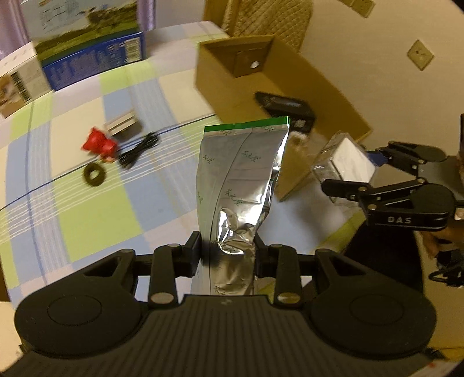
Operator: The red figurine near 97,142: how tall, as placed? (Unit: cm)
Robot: 3.9 cm
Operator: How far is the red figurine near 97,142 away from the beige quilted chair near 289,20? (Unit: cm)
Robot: 86.7 cm
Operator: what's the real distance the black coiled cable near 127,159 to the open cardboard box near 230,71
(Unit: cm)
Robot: 31.8 cm
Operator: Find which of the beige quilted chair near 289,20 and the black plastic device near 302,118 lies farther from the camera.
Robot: The beige quilted chair
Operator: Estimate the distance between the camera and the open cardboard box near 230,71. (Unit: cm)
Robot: 47.5 cm
